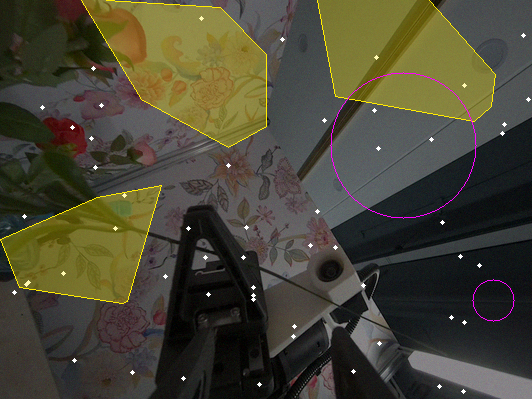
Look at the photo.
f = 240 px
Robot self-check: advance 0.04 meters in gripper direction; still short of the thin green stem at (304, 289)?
Yes.

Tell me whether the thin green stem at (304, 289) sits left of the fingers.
No.

